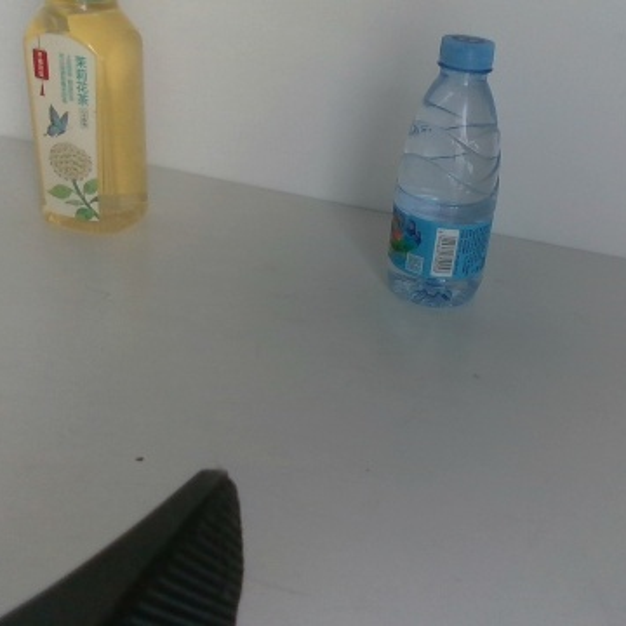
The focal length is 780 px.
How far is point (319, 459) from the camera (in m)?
0.373
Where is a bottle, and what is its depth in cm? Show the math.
Pixel: (447, 188)
Endpoints: (431, 306), (466, 36)
Size in pixels = sqrt((466 - 431)^2 + (306 - 36)^2) = 272 px
Actual size: about 16.8 cm
Distance from the camera = focal length * actual size / size in pixels = 780 * 16.8 / 272 = 48.2 cm
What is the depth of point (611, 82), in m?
0.570
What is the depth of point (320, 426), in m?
0.396
